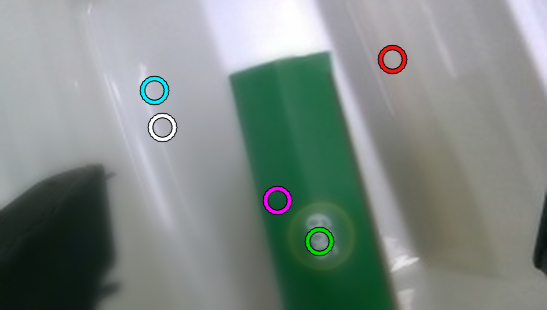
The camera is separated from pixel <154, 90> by 26.7 cm.
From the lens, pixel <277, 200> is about 11.6 cm away.
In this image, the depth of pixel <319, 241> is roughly 11.3 cm.
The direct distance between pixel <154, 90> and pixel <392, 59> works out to 13.7 cm.
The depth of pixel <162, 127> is 26.4 cm.
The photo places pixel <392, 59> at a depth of 25.2 cm.
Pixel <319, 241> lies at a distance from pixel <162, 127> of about 17.3 cm.
